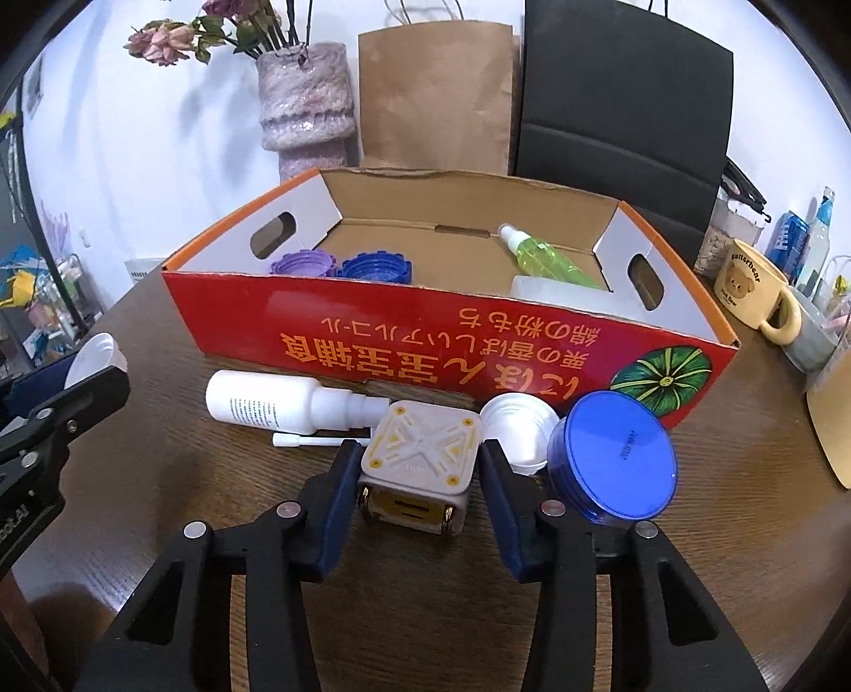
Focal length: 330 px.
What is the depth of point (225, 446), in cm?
14.7
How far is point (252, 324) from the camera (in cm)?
15.9
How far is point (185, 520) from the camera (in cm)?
11.5
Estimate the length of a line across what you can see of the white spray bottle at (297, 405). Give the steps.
Real size ≈ 2.8 cm
Edge pixels: (294, 435), (300, 376)
Size in the image = √((300 − 294)² + (435 − 376)²) = 59 px
